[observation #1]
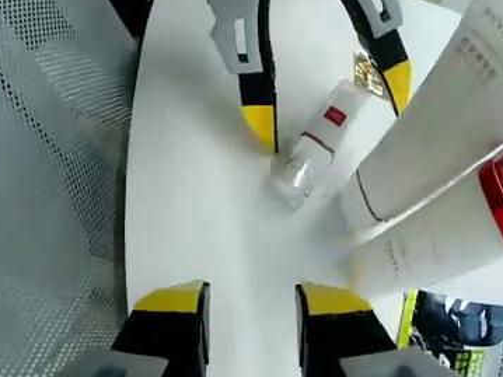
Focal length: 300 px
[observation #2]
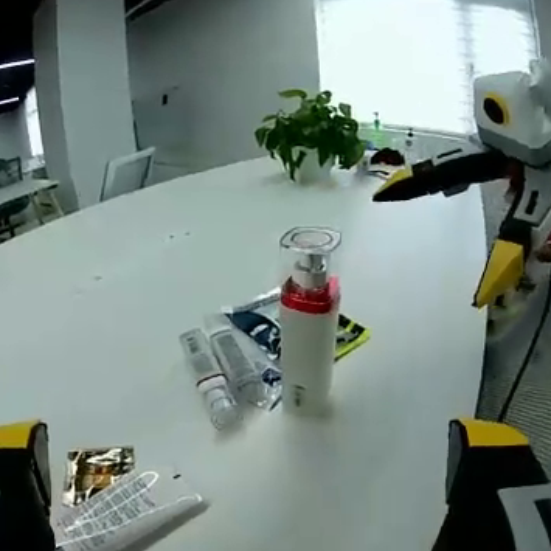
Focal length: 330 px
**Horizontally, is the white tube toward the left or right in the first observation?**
right

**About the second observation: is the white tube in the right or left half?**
left

